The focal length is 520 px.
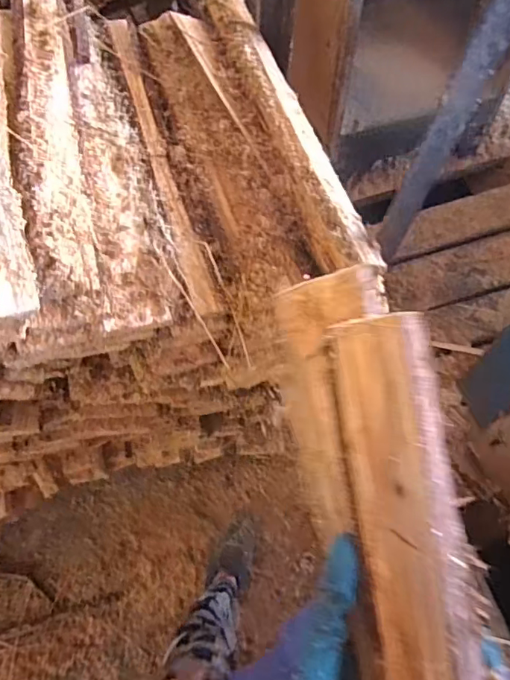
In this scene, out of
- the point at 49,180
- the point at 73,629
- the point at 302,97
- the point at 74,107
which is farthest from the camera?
the point at 302,97

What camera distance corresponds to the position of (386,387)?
1.211 feet

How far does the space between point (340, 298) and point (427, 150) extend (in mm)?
171

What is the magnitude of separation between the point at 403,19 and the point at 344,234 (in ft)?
3.657

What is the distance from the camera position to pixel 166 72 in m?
0.694

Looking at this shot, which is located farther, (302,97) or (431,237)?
(431,237)

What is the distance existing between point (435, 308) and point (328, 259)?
0.944m

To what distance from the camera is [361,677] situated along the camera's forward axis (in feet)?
1.251

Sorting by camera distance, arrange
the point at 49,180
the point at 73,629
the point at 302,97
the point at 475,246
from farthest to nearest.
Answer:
the point at 475,246 → the point at 302,97 → the point at 73,629 → the point at 49,180

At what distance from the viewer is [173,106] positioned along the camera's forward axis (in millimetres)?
679

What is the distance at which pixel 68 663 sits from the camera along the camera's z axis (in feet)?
3.828

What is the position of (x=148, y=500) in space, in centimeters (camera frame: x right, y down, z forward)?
(-26.4, 39.3, 130.1)

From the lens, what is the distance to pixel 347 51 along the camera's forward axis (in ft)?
3.615

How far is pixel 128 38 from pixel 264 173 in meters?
0.319

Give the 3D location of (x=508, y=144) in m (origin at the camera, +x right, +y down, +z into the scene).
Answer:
(0.784, -0.607, 1.586)

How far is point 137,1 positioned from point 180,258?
181.4 cm

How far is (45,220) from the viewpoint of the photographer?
51.3 cm

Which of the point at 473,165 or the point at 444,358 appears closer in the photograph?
the point at 444,358

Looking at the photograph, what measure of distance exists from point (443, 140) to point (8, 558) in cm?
130.8

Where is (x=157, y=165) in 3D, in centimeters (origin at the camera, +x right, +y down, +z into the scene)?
(-12.3, -22.0, 63.6)

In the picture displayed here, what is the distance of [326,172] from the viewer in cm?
60.8

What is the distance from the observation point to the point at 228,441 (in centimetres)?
109.4
